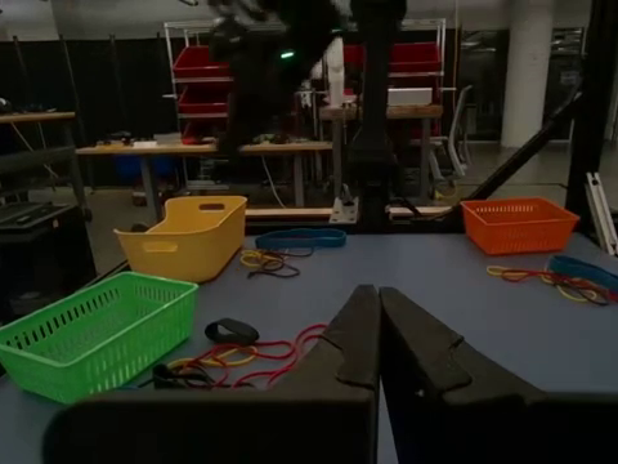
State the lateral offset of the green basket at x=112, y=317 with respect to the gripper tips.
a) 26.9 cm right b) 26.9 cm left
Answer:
b
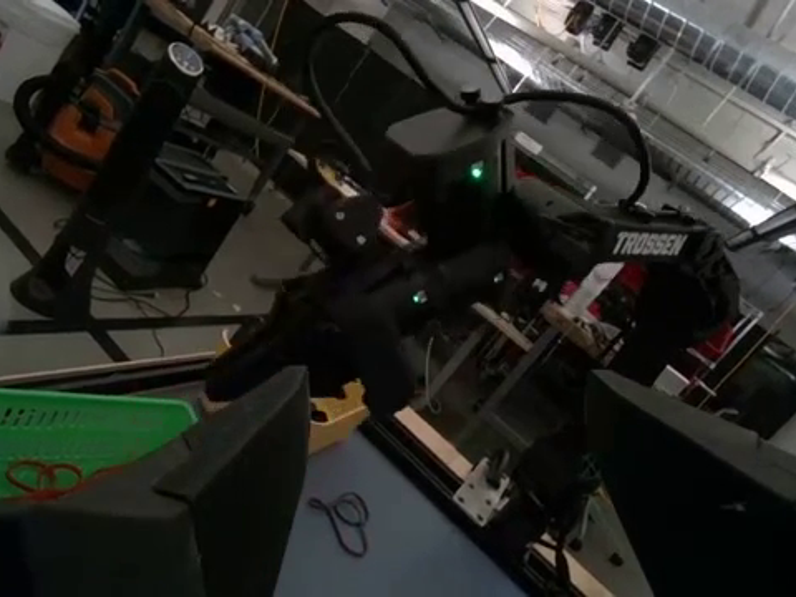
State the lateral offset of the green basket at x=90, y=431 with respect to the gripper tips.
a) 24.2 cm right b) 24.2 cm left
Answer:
b
